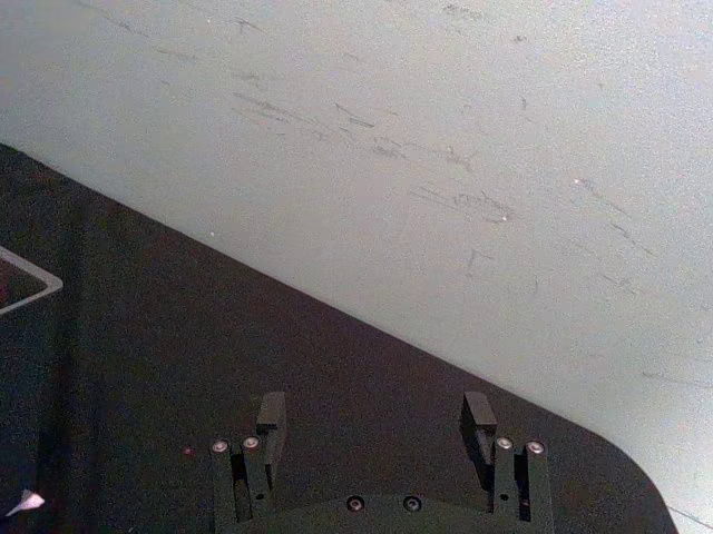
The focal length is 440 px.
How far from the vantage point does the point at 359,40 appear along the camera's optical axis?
0.364 m

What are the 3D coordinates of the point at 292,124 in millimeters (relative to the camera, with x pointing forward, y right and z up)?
(405, -57, 133)

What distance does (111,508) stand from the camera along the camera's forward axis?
224mm

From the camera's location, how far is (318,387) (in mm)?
346

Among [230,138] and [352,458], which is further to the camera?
[230,138]

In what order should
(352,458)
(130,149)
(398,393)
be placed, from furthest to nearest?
(130,149) → (398,393) → (352,458)

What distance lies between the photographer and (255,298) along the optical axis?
0.414 m

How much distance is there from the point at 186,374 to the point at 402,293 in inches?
8.41

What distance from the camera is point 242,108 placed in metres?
0.413

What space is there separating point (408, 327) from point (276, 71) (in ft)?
0.897

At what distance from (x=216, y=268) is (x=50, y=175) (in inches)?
8.98

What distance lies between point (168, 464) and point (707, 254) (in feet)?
1.384

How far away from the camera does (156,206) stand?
47.9cm

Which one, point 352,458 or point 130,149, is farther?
point 130,149

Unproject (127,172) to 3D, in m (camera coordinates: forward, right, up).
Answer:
(0.475, -0.246, 0.103)

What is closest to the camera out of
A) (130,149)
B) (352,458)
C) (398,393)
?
(352,458)

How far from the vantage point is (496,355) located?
1.415 ft

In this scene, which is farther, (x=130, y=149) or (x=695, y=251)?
(x=130, y=149)

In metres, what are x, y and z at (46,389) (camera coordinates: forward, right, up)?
(0.265, -0.187, -0.075)

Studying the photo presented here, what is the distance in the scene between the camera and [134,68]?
430mm

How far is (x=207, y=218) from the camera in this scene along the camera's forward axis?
0.466 metres

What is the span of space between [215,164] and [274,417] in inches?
13.88
